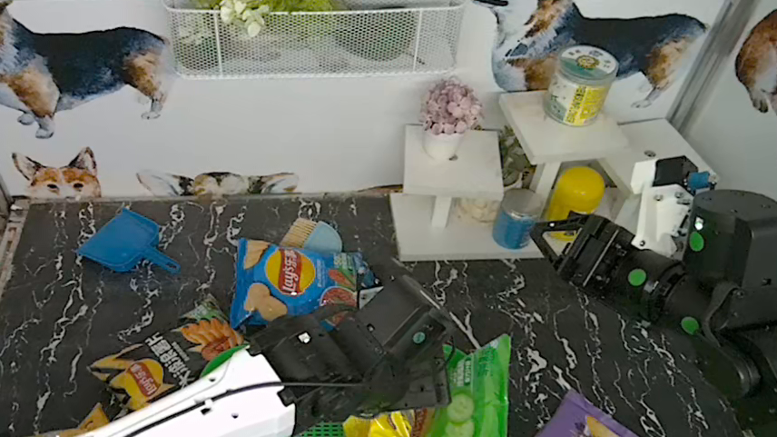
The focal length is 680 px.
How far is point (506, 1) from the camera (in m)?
1.003
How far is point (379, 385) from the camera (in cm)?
58.2
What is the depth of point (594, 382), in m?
1.000
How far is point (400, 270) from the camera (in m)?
1.140
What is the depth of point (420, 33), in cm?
88.7
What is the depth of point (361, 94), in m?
1.110
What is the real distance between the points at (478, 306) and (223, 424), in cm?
69.8
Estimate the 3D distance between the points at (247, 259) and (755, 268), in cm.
70.6
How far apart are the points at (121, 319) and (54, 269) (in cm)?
16.4
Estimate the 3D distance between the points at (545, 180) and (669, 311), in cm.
57.5
